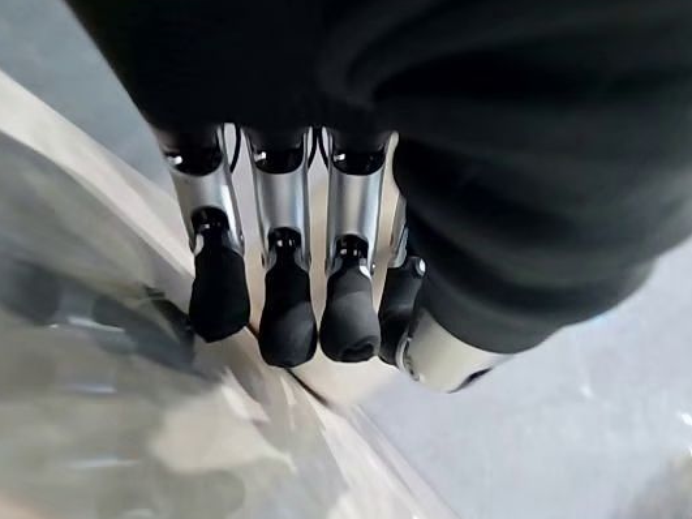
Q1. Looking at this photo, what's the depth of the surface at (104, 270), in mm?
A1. Roughly 107 millimetres

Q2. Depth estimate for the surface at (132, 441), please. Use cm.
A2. Roughly 6.7 centimetres

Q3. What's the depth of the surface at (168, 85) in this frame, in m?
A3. Roughly 0.072 metres

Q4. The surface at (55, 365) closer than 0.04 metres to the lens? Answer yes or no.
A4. No

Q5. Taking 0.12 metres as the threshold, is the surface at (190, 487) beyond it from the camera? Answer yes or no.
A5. No

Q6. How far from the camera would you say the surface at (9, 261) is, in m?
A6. Roughly 0.076 metres

